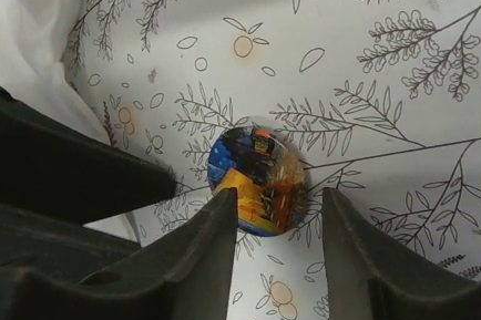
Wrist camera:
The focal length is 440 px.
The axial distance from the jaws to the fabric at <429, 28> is 25 mm.
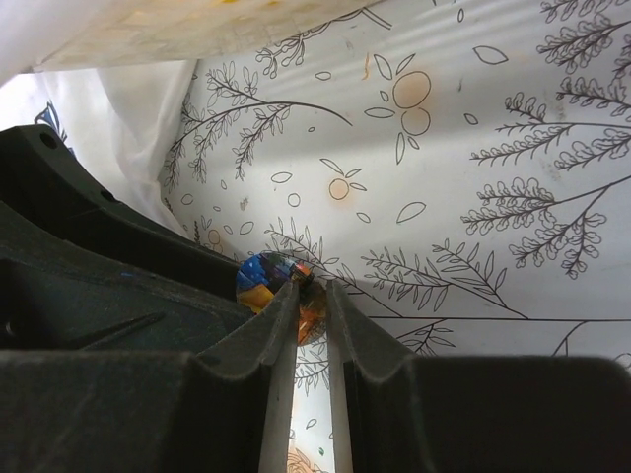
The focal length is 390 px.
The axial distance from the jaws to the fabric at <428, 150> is 20 mm.
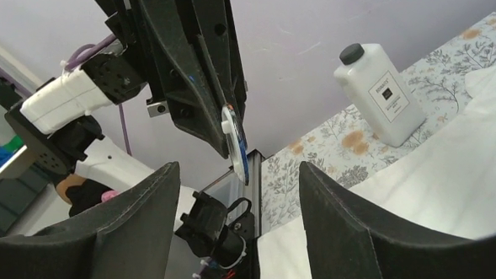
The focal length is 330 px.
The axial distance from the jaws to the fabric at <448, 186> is 134 mm.
